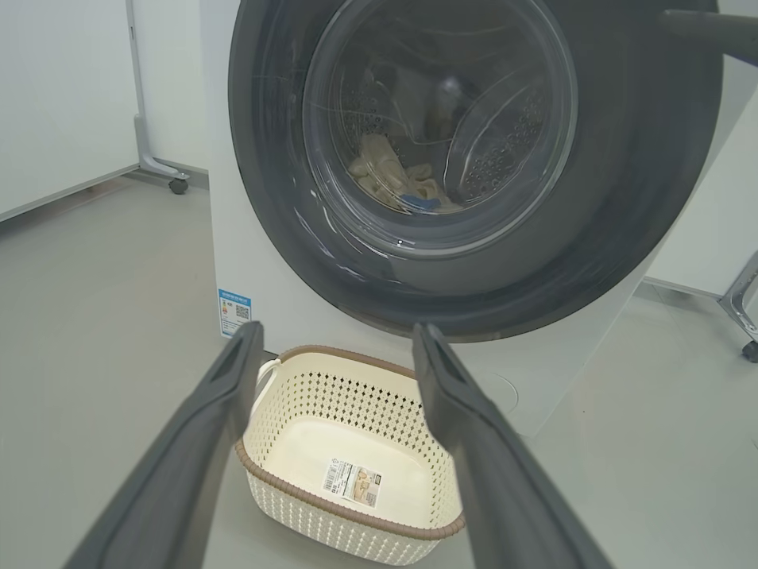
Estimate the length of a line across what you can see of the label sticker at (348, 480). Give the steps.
Actual size ≈ 7.9 cm
Edge pixels: (326, 473), (378, 490)
Size in pixels = sqrt((378 - 326)^2 + (490 - 473)^2) = 55 px
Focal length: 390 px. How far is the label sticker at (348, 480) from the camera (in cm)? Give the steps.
Distance = focal length * actual size / size in pixels = 390 * 7.9 / 55 = 56.0 cm
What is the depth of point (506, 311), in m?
0.434
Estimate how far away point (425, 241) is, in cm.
50.7
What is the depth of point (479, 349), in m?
0.578
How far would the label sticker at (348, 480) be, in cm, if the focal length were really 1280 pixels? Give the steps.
Distance = focal length * actual size / size in pixels = 1280 * 7.9 / 55 = 183.9 cm
